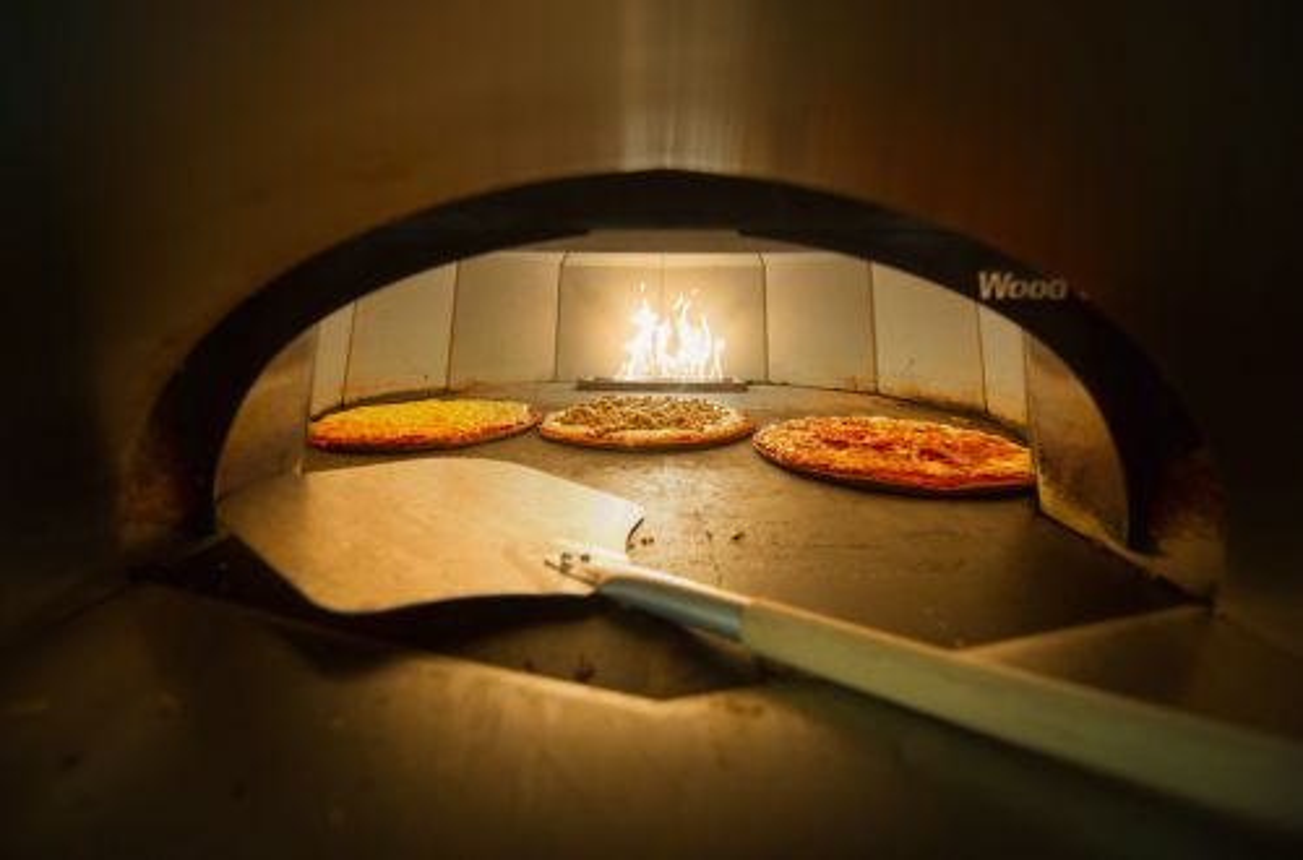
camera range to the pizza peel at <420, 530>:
0.548 m
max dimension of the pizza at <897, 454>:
0.340 m
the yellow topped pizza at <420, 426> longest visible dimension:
0.321 m
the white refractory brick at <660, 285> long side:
0.417 m
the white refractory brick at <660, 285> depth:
1.403 m
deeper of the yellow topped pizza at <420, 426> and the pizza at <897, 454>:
the yellow topped pizza
